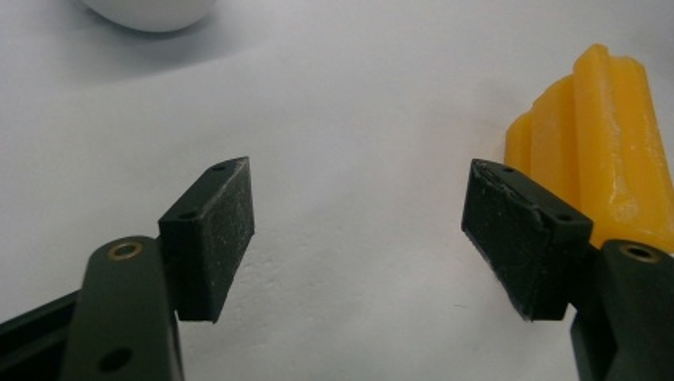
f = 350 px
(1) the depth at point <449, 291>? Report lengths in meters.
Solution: 0.163 meters.
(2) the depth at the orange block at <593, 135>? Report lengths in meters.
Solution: 0.141 meters.
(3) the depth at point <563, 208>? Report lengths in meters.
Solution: 0.076 meters.
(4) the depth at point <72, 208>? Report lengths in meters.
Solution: 0.147 meters.
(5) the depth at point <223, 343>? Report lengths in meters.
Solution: 0.133 meters.
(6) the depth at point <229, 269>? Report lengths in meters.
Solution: 0.089 meters.
